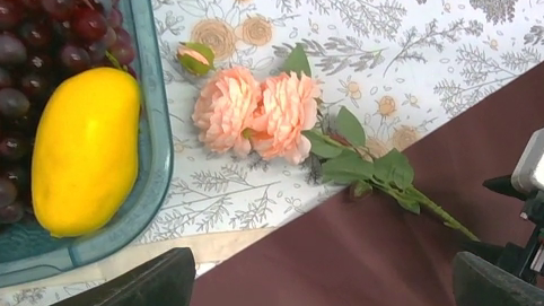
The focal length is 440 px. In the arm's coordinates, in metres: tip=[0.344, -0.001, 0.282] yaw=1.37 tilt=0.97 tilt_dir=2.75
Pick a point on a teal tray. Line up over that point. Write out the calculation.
Teal tray: at (24, 255)
Going straight down, the gripper lands at: (246, 245)
Gap right in the image ≈ -0.159 m
Gap up in the image ≈ -0.008 m
Image right, in the arm's axes = (cos(yaw), sin(yaw)) = (cos(1.37), sin(1.37)) = (0.199, 0.980)
Image up, in the arm's axes = (-sin(yaw), cos(yaw)) = (-0.980, 0.199)
Move = gap right × image right + gap up × image up = -0.159 × (0.199, 0.980) + (-0.008) × (-0.980, 0.199) = (-0.024, -0.157) m
Goal = tip + move = (0.344, -0.001) + (-0.024, -0.157) = (0.320, -0.158) m
Length of the move = √((-0.024)² + (-0.157)²) = 0.159 m
Lined up before moving (within 0.02 m)? 0.159 ≥ 0.02, so no
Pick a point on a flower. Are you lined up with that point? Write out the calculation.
Flower: at (229, 97)
Going straight down, the gripper lands at: (246, 245)
Gap right in the image ≈ -0.021 m
Gap up in the image ≈ 0.115 m
Image right, in the arm's axes = (cos(yaw), sin(yaw)) = (cos(1.37), sin(1.37)) = (0.199, 0.980)
Image up, in the arm's axes = (-sin(yaw), cos(yaw)) = (-0.980, 0.199)
Move = gap right × image right + gap up × image up = -0.021 × (0.199, 0.980) + 0.115 × (-0.980, 0.199) = (-0.117, 0.002) m
Goal = tip + move = (0.344, -0.001) + (-0.117, 0.002) = (0.227, 0.001) m
Length of the move = √((-0.117)² + 0.002²) = 0.117 m
Lined up (within 0.02 m)? 0.117 ≥ 0.02, so no
